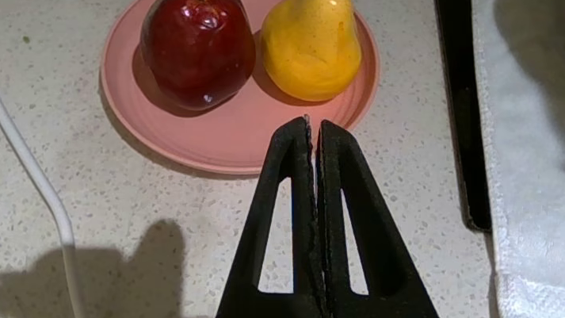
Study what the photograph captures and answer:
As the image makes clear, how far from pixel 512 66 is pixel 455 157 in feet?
0.321

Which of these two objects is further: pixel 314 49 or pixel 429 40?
pixel 429 40

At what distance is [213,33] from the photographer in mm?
311

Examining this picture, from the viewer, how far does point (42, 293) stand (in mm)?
297

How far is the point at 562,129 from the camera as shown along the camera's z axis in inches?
15.10

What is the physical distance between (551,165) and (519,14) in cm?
14.8

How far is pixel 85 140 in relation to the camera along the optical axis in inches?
13.94

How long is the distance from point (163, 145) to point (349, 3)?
15.2 centimetres

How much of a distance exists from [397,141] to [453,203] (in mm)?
59

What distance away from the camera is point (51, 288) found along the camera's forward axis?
0.299 metres

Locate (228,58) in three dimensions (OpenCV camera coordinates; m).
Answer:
(-0.034, -0.063, 0.325)

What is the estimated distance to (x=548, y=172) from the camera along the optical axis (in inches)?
14.27

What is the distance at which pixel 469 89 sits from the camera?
1.340 ft

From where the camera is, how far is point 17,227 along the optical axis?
12.47 inches

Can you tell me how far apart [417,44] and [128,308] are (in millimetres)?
303

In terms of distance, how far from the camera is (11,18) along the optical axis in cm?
40.9

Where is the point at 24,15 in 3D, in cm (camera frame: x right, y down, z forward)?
(-21.2, -11.8, 41.3)

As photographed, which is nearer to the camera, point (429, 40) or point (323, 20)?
point (323, 20)

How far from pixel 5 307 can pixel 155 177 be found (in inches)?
4.67

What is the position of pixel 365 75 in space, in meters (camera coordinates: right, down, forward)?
(0.062, -0.063, 0.394)
